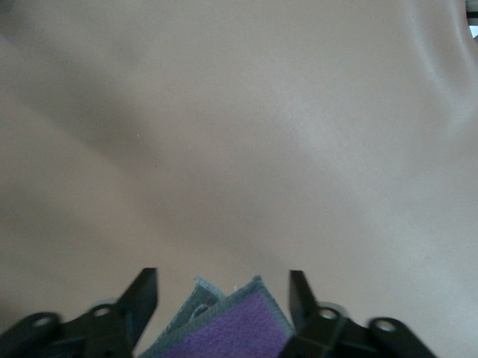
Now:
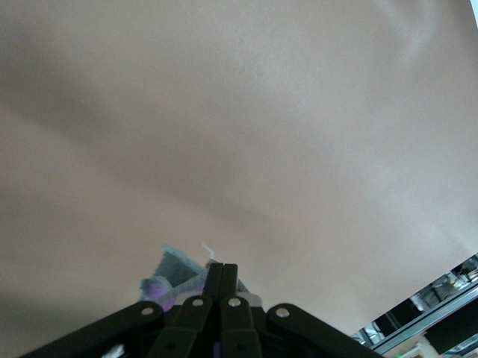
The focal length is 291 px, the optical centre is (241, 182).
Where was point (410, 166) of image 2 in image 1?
[451, 238]
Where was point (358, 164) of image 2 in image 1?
[395, 229]
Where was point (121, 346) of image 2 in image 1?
on the gripper
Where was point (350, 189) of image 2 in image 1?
[385, 254]
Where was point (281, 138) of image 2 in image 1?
[318, 192]
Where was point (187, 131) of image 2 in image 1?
[228, 174]
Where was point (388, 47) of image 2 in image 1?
[433, 116]
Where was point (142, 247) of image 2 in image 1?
[163, 285]
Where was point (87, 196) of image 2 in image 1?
[123, 224]
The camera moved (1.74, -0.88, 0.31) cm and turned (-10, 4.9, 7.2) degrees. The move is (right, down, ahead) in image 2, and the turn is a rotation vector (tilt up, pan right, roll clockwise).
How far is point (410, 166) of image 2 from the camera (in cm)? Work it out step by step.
Match in image 1: (451, 238)
Lens distortion: small
Without the rotation = (451, 238) rotated by (10, -4.9, -7.2) degrees = (415, 162)
Parallax in x = 415 - 410 = 5 px, too small to triangulate
Depth by eye ≈ 67.1 cm
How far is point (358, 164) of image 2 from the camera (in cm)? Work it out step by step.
Match in image 1: (395, 229)
Lens distortion: small
Without the rotation = (395, 229) rotated by (10, -4.9, -7.2) degrees = (365, 160)
Parallax in x = 365 - 358 = 7 px, too small to triangulate
Depth by eye ≈ 61.3 cm
